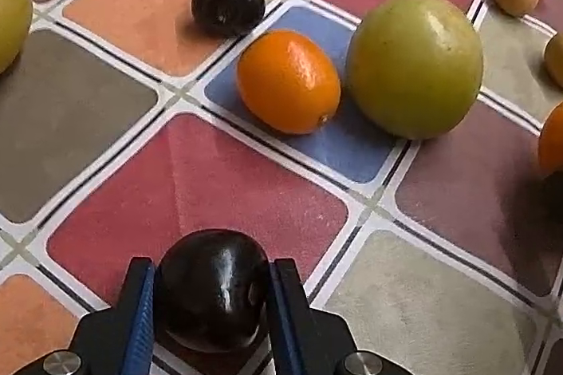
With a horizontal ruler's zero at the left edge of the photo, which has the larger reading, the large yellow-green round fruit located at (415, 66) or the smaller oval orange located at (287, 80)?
the large yellow-green round fruit
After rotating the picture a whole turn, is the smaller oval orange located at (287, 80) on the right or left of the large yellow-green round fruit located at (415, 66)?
left
